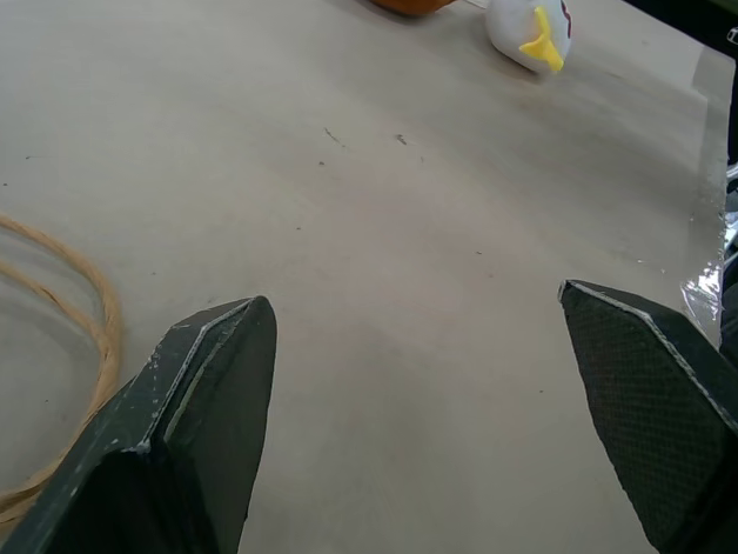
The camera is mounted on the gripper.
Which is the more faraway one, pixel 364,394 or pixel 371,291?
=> I'd go with pixel 371,291.
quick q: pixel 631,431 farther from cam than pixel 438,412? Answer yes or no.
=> No
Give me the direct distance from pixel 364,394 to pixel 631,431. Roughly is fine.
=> Best guess: 7 cm.
